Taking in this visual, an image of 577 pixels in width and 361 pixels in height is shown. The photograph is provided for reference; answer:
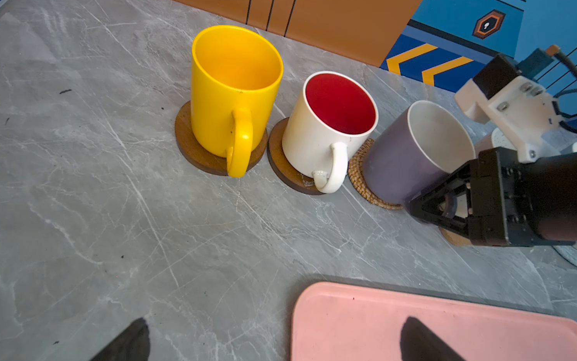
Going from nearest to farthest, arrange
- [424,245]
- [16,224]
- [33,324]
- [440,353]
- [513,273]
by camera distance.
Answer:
1. [440,353]
2. [33,324]
3. [16,224]
4. [424,245]
5. [513,273]

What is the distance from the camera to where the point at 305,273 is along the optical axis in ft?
0.874

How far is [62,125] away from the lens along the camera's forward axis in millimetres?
262

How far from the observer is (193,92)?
0.236 meters

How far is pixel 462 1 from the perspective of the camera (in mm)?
452

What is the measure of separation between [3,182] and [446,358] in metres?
0.335

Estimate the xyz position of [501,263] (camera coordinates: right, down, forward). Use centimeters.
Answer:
(28.0, 10.3, 35.8)

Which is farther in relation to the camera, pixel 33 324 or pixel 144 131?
pixel 144 131

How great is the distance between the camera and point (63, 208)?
22.5 cm

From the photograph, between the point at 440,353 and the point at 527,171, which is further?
the point at 527,171

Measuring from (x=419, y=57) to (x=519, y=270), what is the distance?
382 mm

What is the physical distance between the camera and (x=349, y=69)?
18.96 inches

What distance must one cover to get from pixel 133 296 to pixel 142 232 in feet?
0.171

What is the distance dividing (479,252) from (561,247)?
0.517ft

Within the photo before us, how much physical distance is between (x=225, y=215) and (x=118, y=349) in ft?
0.645

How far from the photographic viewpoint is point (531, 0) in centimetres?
45.2

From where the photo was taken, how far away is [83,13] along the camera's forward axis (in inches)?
13.69

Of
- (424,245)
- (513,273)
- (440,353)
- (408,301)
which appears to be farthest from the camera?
(513,273)

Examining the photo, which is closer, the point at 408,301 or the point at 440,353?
the point at 440,353

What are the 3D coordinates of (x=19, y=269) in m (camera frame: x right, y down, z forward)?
(-0.213, 0.066, 0.195)

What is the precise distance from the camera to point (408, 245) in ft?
1.068

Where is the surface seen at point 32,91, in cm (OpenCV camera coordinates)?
(-27.7, -9.0, 26.9)

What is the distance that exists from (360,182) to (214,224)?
0.192 meters
